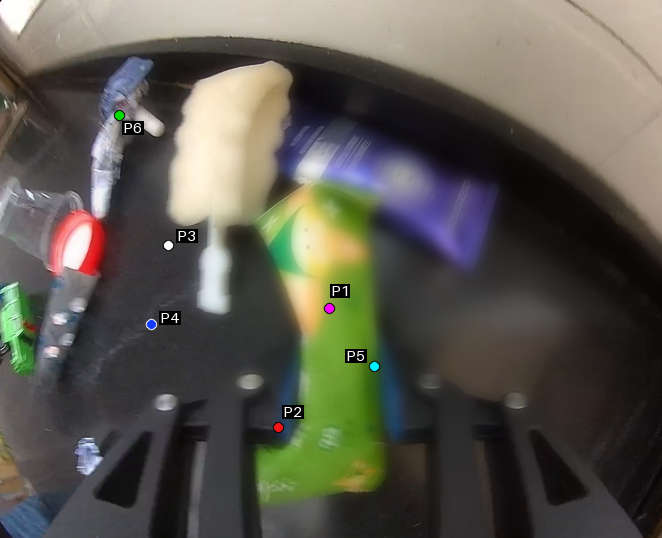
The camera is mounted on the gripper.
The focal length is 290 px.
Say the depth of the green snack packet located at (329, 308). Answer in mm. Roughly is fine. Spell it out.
Ninety-five millimetres.
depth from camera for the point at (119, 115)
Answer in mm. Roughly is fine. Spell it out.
One hundred thirty-eight millimetres.
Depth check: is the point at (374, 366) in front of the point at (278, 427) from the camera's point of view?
No.
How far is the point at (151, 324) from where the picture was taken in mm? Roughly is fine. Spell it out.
One hundred sixteen millimetres.
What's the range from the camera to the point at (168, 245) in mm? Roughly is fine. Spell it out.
One hundred twenty-four millimetres.
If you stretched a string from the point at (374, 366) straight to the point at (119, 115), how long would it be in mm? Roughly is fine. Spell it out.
Two hundred nineteen millimetres.
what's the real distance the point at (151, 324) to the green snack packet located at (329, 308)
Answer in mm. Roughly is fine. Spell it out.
Eighty-eight millimetres.
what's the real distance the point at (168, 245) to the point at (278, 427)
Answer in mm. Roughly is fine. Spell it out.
One hundred one millimetres.
